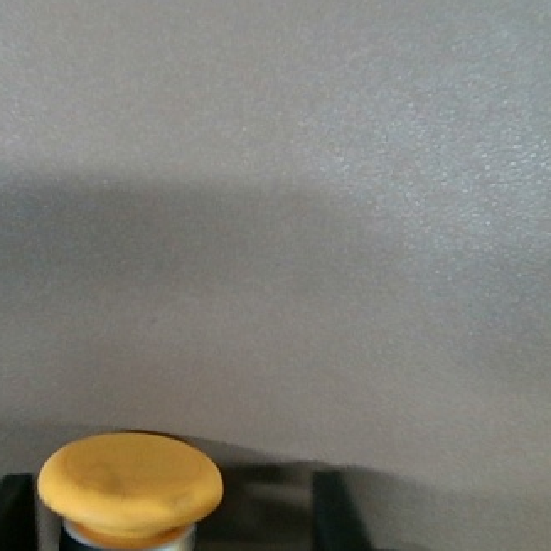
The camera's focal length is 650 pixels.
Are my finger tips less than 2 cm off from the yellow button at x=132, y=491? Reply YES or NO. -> NO
